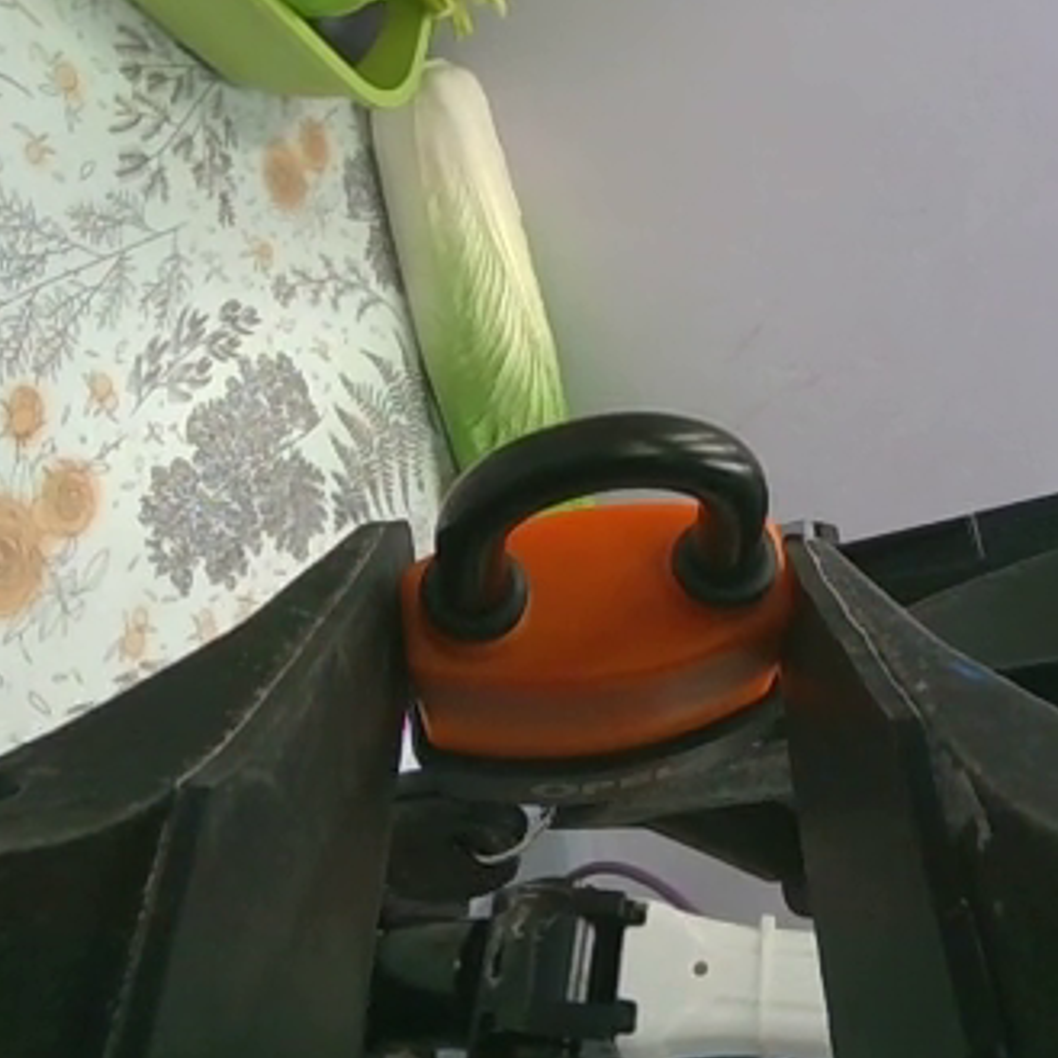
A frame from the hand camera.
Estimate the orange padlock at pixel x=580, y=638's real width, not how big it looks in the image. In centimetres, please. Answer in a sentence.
The span of the orange padlock at pixel x=580, y=638 from edge to edge is 4.0 centimetres.
